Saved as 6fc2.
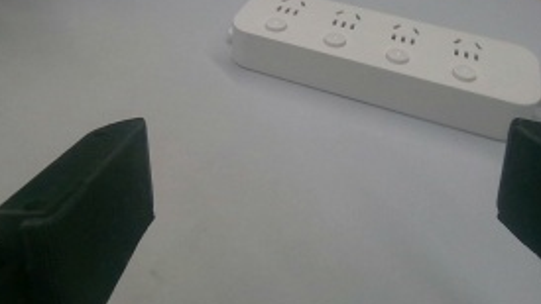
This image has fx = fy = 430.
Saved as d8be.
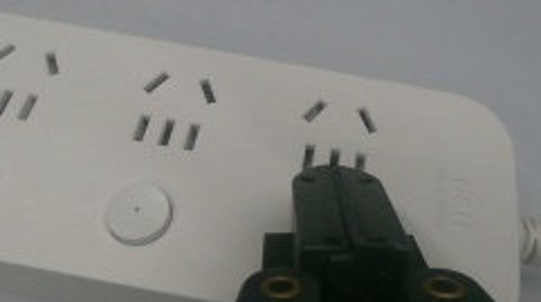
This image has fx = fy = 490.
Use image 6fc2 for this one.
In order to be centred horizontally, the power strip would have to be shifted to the left.
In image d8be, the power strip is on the left.
